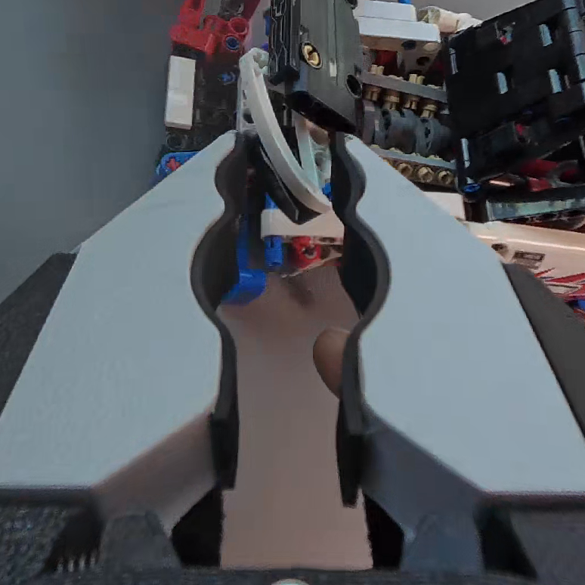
Input: the point at (230,147) or the point at (384,552) nearer to camera
Output: The point at (230,147)
Input: Seen from the camera, which is farther off, the point at (149,141) or the point at (181,200)?
Output: The point at (149,141)
Input: distance camera the point at (407,521)
[millimeters] Spell it out.
Output: Seventy-nine millimetres
Input: Please compute the straight-line distance between the point at (407,521) and the point at (181,200). [millimeters] Spell it out.
Output: Sixty-one millimetres
Input: I'd like to know the distance between the point at (384,552) and the point at (230,147). [millimeters] Spell it out.
Output: One hundred thirty-eight millimetres
